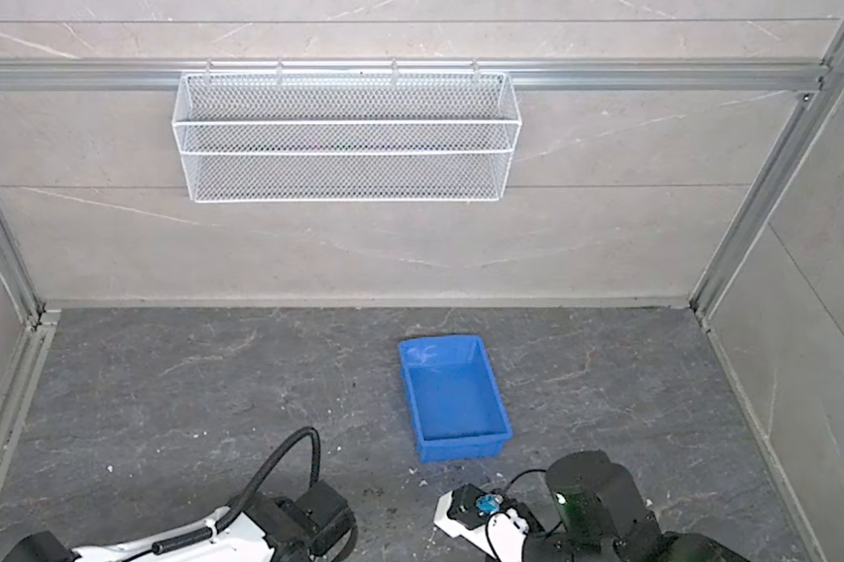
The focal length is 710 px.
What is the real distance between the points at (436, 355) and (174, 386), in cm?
42.2
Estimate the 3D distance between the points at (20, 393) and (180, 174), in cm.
47.9
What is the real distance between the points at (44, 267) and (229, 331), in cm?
33.9
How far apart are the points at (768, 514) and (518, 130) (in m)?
0.635
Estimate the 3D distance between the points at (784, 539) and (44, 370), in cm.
113.0
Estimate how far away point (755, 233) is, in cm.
112.3
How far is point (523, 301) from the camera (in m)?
1.270
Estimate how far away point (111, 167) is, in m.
1.060
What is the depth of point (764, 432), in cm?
113.0
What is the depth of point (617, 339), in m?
1.197
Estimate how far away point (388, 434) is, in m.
1.066
